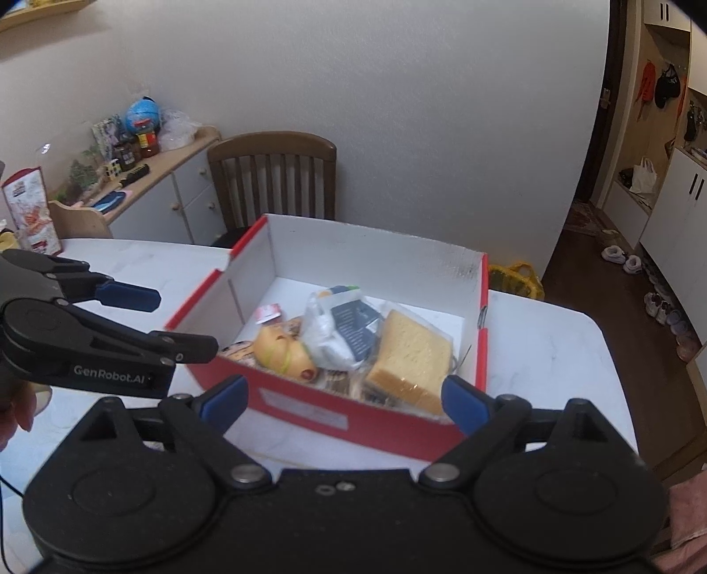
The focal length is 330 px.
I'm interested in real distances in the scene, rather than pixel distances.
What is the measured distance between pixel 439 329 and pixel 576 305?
1.576 m

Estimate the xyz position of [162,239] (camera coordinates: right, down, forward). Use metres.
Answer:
(-0.539, -0.180, 0.842)

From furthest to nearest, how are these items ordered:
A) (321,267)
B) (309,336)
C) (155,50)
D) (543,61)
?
(155,50) > (543,61) > (321,267) > (309,336)

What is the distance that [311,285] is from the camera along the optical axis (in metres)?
0.471

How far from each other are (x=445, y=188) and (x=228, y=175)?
0.781m

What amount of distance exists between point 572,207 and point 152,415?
10.125 ft

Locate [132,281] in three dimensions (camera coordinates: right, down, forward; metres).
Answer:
(-0.380, -0.036, 0.493)

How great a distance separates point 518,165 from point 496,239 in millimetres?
315

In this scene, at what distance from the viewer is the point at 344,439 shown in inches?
12.12

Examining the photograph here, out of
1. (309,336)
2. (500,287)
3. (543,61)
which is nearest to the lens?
(309,336)

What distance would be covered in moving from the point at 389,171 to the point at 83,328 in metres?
1.081

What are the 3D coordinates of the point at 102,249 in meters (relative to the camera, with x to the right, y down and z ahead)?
(-0.541, -0.115, 0.572)

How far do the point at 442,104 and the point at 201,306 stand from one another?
3.050ft

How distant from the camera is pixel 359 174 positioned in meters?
1.081

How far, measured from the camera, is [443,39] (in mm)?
699

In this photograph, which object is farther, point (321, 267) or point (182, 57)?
point (182, 57)

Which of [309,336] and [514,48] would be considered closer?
[309,336]

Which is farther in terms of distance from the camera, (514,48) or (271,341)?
(514,48)

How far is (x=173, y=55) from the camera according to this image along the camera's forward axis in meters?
0.802

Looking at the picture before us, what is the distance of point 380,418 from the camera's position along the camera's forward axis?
236 mm

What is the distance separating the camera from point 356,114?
929 millimetres

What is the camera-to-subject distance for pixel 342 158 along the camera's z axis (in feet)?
3.446

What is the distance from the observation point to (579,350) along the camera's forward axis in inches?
14.95
